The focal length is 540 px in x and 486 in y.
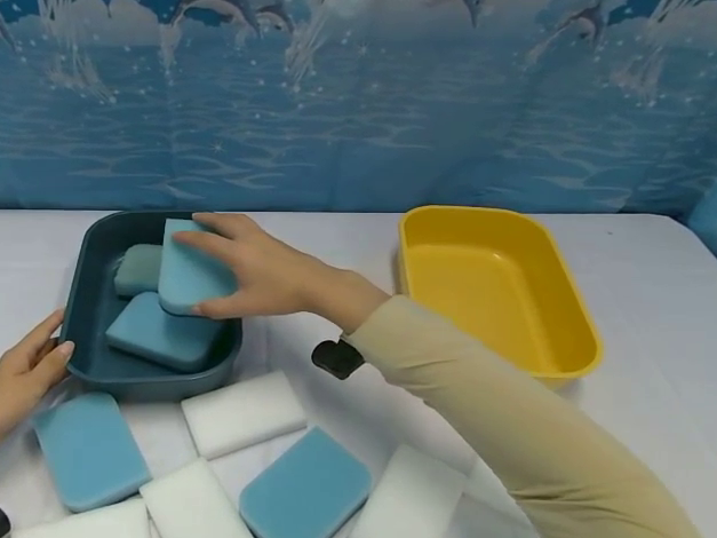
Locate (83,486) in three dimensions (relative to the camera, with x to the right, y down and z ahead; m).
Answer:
(-0.214, 0.190, 0.391)

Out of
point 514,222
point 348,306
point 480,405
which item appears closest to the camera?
point 480,405

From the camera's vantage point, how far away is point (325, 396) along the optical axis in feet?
1.706

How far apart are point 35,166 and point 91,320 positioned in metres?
0.230

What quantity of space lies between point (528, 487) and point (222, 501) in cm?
22.8

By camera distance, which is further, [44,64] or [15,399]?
[44,64]

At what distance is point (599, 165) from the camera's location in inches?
28.70

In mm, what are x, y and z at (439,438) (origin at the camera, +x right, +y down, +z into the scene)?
(68, 164, 495)

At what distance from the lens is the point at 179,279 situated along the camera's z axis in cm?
44.7

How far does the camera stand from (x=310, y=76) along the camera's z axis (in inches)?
22.04

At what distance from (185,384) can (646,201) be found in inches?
25.57

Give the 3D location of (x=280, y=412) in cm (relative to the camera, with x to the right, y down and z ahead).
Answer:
(-7.0, 14.3, 48.2)

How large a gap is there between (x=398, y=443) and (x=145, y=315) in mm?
269

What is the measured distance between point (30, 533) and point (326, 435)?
0.246 m

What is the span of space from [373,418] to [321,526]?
4.83 inches

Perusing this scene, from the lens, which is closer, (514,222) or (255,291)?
(255,291)

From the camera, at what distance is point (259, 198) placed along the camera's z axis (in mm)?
688

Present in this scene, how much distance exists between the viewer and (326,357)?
0.445 meters

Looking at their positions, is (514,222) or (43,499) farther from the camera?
(514,222)

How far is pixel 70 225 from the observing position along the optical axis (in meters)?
0.652

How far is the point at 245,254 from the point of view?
426 millimetres

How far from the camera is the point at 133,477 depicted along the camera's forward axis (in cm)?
40.9

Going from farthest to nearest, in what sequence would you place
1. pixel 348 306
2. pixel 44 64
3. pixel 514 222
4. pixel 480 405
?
pixel 514 222
pixel 44 64
pixel 348 306
pixel 480 405
